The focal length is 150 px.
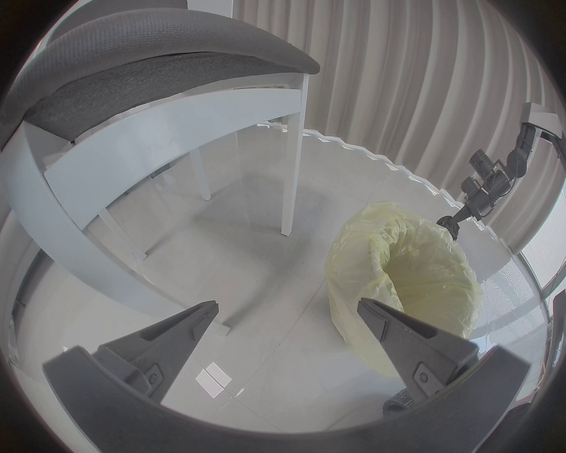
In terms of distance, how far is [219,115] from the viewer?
0.101m

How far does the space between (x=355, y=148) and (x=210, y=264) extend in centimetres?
132.7

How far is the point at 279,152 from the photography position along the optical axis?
3.095ft

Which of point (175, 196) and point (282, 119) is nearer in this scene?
point (175, 196)

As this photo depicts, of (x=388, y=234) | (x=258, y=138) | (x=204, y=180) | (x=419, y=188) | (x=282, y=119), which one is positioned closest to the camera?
(x=388, y=234)

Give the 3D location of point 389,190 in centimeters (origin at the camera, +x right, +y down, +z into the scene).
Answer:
(59.7, -20.3, 74.1)

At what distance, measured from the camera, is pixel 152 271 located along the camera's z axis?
1.204ft

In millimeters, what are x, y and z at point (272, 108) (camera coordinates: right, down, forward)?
(-14, -145, 158)

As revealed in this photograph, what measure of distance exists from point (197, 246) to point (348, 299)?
442 millimetres

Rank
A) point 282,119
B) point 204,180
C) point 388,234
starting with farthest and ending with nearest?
point 282,119 > point 204,180 > point 388,234

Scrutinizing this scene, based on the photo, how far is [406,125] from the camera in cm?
75.9

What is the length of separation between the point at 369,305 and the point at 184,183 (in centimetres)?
83.9

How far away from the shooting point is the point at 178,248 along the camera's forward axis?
1.410 ft

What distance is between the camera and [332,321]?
1.073 ft

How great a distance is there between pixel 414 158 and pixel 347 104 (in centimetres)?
66.2

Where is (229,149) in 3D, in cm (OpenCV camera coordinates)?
(-36.9, -53.1, 95.1)

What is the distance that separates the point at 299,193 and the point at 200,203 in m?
0.418

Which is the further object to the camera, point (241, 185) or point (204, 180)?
point (241, 185)

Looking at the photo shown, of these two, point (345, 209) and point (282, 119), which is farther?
point (282, 119)

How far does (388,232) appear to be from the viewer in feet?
0.691

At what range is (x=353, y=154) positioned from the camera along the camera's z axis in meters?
1.042

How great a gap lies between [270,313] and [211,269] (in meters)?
0.201

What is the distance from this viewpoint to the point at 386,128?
880 millimetres
